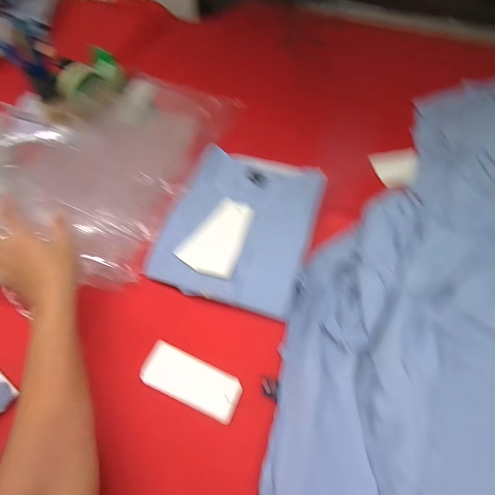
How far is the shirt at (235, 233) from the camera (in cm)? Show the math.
Edges: (254, 158), (214, 301)
True span ≈ 22.2 cm
Span in pixels = sqrt((254 - 214)^2 + (301 - 158)^2) = 148 px
Focal length ≈ 330 px
Distance = focal length * true span / span in pixels = 330 * 22.2 / 148 = 49.5 cm
